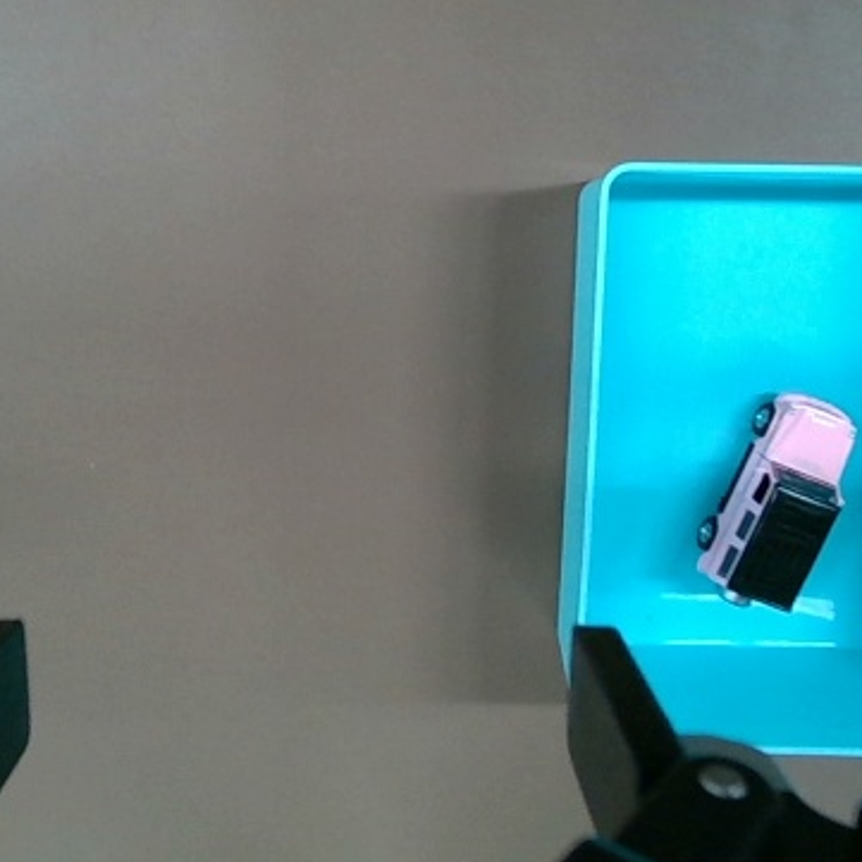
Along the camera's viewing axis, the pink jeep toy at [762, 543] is fifty centimetres out.
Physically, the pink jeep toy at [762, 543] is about twelve centimetres in length.
